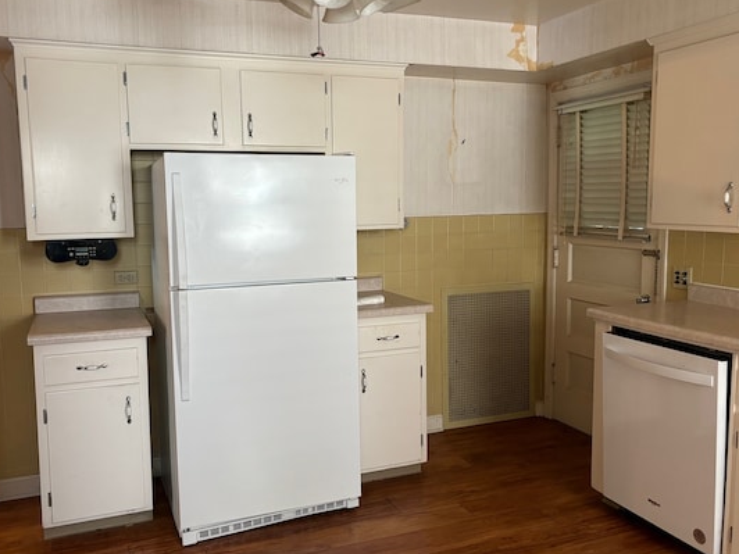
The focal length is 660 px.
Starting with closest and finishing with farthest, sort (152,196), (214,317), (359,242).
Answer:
(214,317) < (152,196) < (359,242)

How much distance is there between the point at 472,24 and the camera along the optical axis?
3.77 meters

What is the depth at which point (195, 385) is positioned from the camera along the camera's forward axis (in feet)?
9.16

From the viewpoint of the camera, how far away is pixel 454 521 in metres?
3.09

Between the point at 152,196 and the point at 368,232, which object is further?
the point at 368,232

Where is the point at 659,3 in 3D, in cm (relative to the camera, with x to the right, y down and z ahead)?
(135, -127, 313)

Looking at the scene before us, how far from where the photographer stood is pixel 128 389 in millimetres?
2886

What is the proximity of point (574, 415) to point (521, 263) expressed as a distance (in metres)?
1.04

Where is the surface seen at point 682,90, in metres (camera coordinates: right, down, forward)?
(1.38, -0.82, 2.99)

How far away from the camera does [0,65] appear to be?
10.2ft

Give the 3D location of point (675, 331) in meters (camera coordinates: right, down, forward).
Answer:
(1.22, 0.21, 2.69)

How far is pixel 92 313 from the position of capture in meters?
3.26

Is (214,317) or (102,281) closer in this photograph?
(214,317)

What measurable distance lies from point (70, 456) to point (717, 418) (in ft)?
8.60

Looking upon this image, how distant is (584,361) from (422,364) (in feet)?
4.26

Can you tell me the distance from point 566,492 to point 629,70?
2.31m

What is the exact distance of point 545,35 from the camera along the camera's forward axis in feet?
12.7

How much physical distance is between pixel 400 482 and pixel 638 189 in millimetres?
2088

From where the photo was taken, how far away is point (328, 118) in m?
3.47

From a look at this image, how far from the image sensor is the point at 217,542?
2881 millimetres

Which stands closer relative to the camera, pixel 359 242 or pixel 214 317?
pixel 214 317

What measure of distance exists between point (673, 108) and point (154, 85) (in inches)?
94.3

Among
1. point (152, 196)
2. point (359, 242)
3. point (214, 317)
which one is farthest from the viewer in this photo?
point (359, 242)
